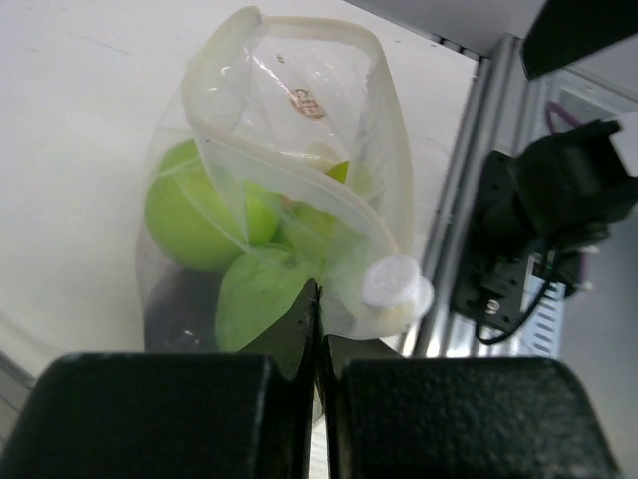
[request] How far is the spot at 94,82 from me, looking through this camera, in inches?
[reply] roughly 15.4 in
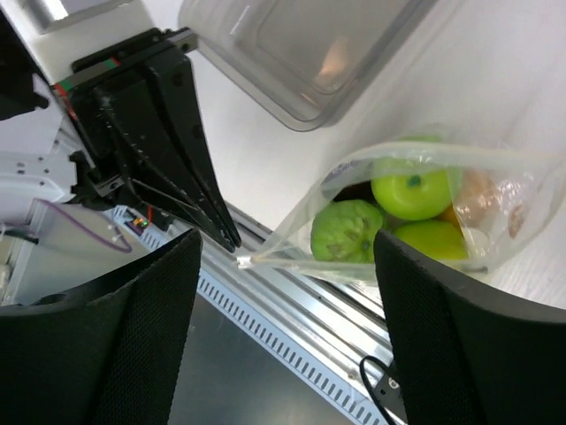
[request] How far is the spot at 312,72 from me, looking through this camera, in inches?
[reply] roughly 19.9 in
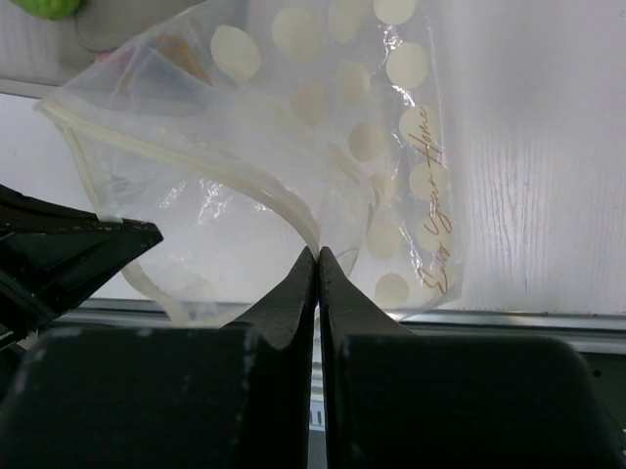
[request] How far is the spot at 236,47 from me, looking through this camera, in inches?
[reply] roughly 16.0 in
